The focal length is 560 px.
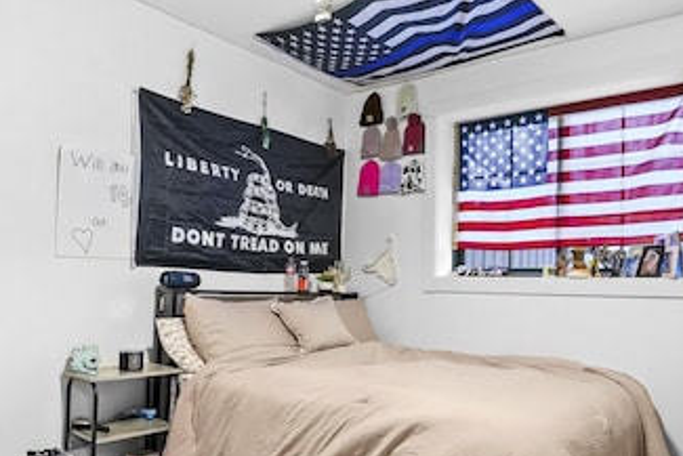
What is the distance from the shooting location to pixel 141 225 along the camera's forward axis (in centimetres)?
308

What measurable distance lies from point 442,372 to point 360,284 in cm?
166

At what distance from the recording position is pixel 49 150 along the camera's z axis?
2.83m

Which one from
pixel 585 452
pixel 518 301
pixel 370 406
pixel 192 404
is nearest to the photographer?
pixel 585 452

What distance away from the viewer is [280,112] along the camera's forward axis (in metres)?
3.83

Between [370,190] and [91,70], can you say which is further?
[370,190]

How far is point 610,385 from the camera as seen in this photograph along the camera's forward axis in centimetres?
223

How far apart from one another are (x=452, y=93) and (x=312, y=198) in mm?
1176

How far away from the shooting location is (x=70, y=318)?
9.28 ft

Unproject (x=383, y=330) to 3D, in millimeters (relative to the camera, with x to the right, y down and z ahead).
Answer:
(320, 729, 3879)

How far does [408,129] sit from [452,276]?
1.05 meters

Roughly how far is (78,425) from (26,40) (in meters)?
1.75

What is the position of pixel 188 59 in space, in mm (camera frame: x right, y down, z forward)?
(-804, -905, 3362)

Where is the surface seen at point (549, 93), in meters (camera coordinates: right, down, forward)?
(1.24, -0.78, 3.25)

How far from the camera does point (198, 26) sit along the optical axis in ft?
11.2

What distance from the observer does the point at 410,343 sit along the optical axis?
3697mm

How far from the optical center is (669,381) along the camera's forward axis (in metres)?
2.58

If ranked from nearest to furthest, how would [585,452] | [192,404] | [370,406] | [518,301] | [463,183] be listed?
[585,452] < [370,406] < [192,404] < [518,301] < [463,183]

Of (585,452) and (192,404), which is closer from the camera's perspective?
(585,452)

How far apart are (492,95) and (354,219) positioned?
1326 millimetres

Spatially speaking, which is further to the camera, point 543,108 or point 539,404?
point 543,108

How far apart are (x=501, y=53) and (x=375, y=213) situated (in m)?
1.35

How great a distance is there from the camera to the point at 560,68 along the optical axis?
3.21 meters
